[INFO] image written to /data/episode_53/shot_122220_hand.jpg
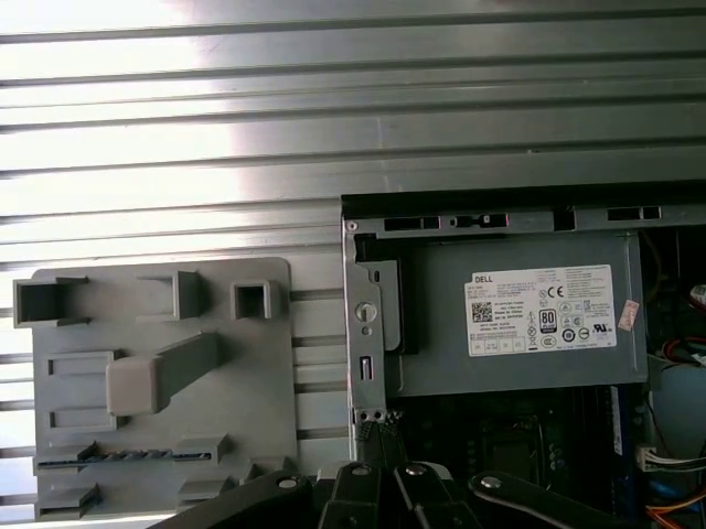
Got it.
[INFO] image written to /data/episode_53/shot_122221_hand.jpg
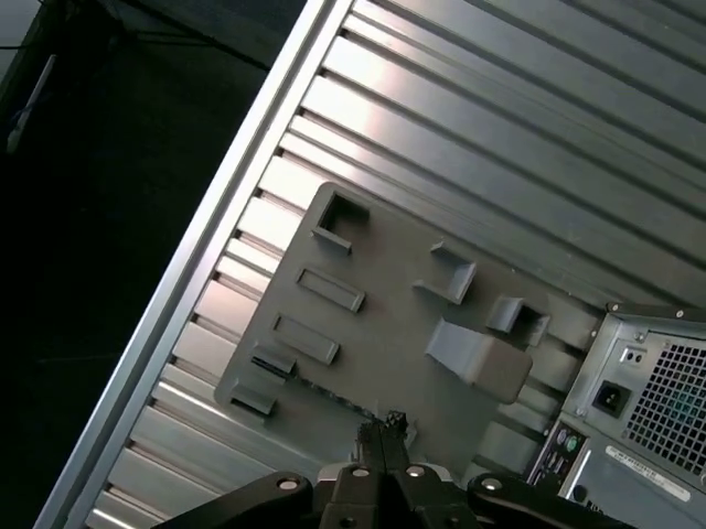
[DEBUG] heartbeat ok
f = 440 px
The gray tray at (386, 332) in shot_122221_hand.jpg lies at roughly 14.4 inches from the camera.
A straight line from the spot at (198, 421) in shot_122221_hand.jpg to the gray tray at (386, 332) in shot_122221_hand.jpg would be 6.9 inches long.
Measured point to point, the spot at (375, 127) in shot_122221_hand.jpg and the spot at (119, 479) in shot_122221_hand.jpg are 14.6 inches apart.
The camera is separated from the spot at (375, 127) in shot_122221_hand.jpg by 14.9 inches.
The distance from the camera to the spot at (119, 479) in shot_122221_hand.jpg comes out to 14.3 inches.
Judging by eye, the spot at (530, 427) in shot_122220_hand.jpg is 14.2 inches from the camera.
